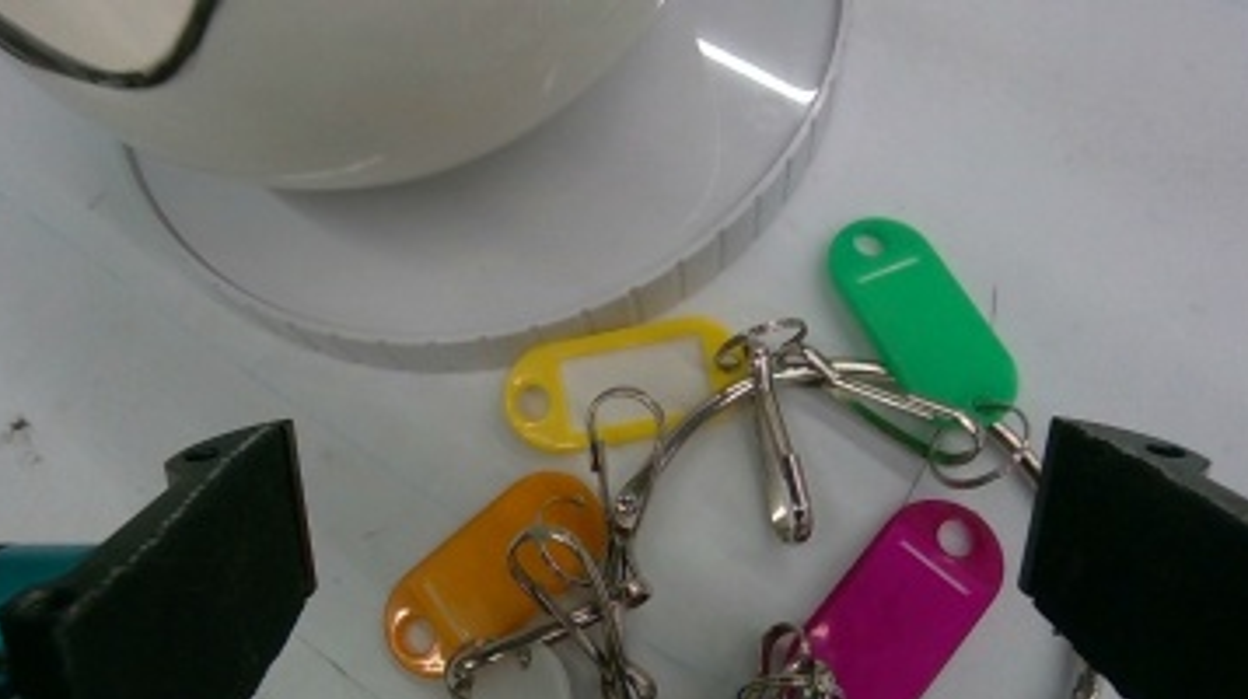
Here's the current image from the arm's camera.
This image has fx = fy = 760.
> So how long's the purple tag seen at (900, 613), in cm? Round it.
4 centimetres.
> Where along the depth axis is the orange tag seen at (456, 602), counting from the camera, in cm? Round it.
14 centimetres.
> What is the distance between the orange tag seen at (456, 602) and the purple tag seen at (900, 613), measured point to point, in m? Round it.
0.08 metres.
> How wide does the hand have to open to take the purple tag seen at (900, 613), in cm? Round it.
2 centimetres.
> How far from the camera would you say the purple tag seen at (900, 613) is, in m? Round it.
0.13 metres.
